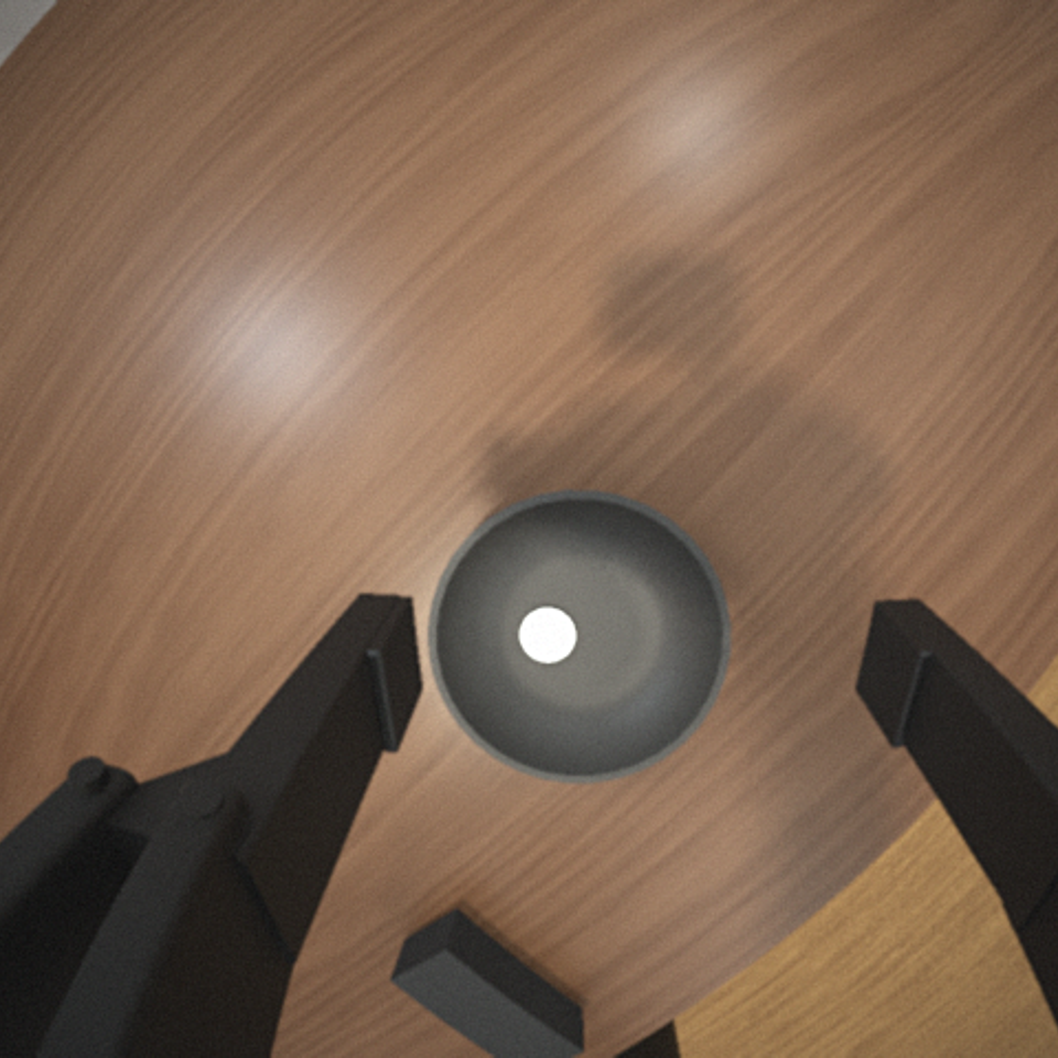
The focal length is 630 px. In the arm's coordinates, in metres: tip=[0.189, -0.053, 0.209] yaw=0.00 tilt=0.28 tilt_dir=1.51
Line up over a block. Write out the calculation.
Block: pixel (488, 992)
Going straight down, the gripper lands at: (608, 561)
Offset right in the picture ≈ -0.046 m
Offset up in the picture ≈ -0.179 m
Picture right, in the arm's axes = (cos(yaw), sin(yaw)) = (cos(0.00), sin(0.00)) = (1.000, 0.000)
Picture up, in the arm's axes = (-sin(yaw), cos(yaw)) = (0.000, 1.000)
Move = offset right × picture right + offset up × picture up = -0.046 × (1.000, 0.000) + (-0.179) × (0.000, 1.000) = (-0.046, -0.179) m
Target = tip + move = (0.189, -0.053) + (-0.046, -0.179) = (0.143, -0.232) m
Length of the move = √((-0.046)² + (-0.179)²) = 0.185 m
Already lined up (within 0.02 m)? 0.185 ≥ 0.02, so no
